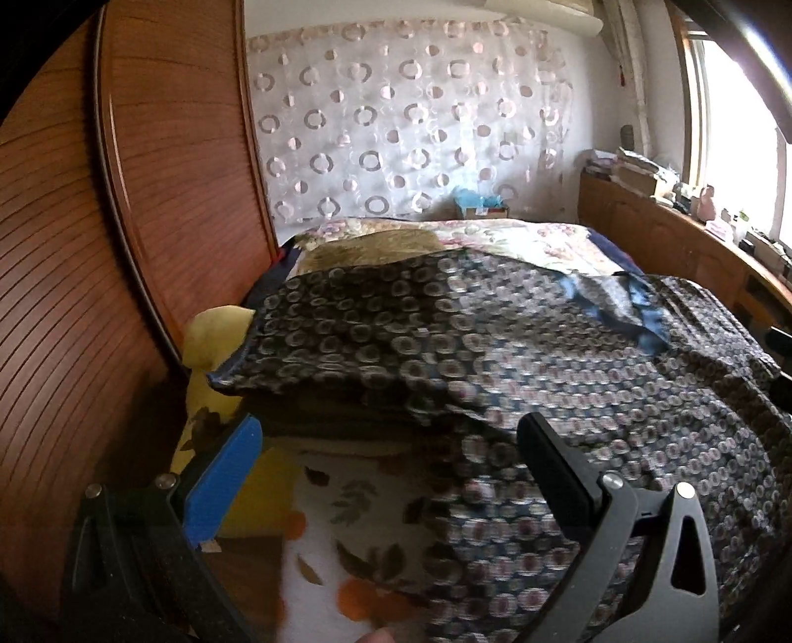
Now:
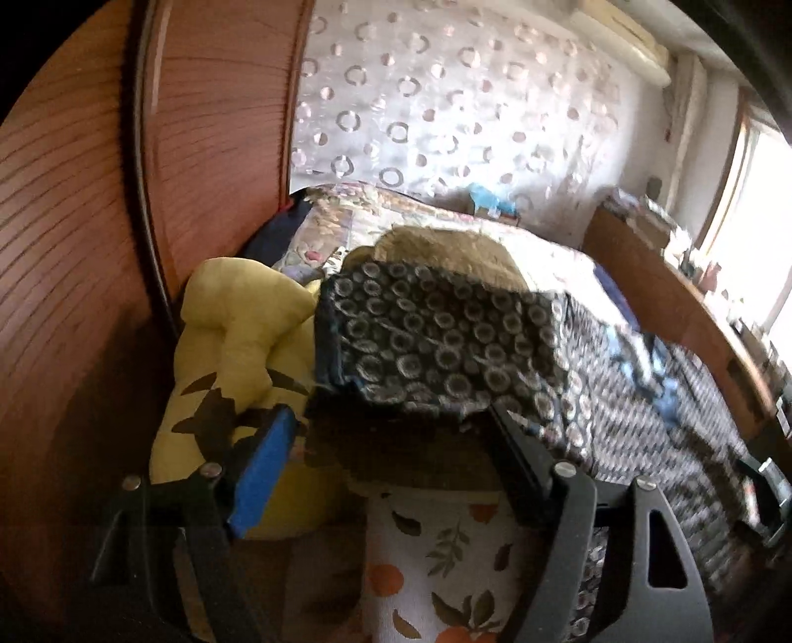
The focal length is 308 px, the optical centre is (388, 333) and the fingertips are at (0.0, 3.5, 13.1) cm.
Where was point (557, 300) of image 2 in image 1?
[447, 257]
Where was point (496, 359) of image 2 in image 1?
[382, 322]
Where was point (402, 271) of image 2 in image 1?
[318, 277]
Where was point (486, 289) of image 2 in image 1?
[376, 268]
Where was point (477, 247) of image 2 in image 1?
[396, 239]
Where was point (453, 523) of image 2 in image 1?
[362, 475]
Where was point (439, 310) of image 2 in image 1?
[342, 298]
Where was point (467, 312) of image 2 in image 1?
[363, 293]
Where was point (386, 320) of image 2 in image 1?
[297, 317]
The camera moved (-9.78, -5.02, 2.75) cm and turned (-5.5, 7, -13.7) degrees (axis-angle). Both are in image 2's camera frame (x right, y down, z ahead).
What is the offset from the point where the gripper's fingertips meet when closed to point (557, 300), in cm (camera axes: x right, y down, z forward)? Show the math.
Same point in image 1: (447, 257)
Lens distortion: too large to triangulate
Estimated depth ≈ 21.7 cm
Right of the camera ≈ 13.4 cm
Down from the camera ≈ -2.6 cm
Offset = (right, down, depth) - fingertips = (13.4, -2.6, 21.7) - (0.0, 3.5, 13.1) = (13.4, -6.1, 8.6) cm
Between the fingers? no
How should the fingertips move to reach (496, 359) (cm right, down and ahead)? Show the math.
Same point in image 1: (382, 322)
Lens distortion: small
Without the rotation = (382, 322) rotated by (5.5, -7, 13.7) degrees = (351, 287)
Shift in x = 351 - 496 = -145 px
Pixels from centre = 351 - 388 = -37 px
Depth = (focal length * move right - pixels from centre * move ahead) / shift = (308 * (-9.78) - (-37) * 2.75) / (-145) = (-3012.24 - (-101.75)) / (-145) = -2910.49 / (-145) = 20.1 cm
Right of the camera ≈ 7.3 cm
Down from the camera ≈ 1.8 cm
Offset = (right, down, depth) - fingertips = (7.3, 1.8, 20.1) - (0.0, 3.5, 13.1) = (7.3, -1.7, 7.0) cm
Between the fingers? no
